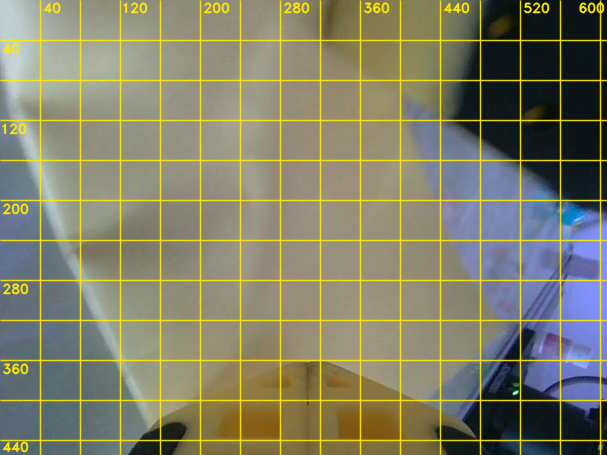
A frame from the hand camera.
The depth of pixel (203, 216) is 8 cm.
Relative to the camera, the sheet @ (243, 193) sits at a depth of 9 cm.
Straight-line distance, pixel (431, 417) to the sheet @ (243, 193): 6 cm.
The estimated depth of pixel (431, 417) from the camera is 7 cm.
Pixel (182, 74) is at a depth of 7 cm.
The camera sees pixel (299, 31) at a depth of 9 cm.
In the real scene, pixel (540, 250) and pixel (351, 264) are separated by 33 cm, point to point.
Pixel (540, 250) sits 38 cm from the camera.
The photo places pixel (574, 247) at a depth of 56 cm.
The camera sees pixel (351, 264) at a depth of 13 cm.
